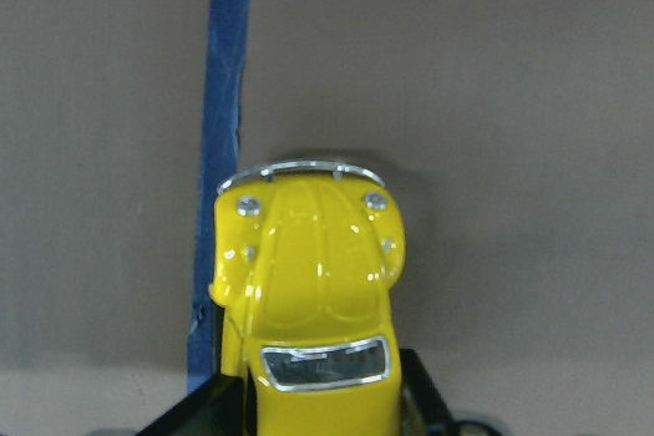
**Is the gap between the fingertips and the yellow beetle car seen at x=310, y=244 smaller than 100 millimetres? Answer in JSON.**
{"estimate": true}

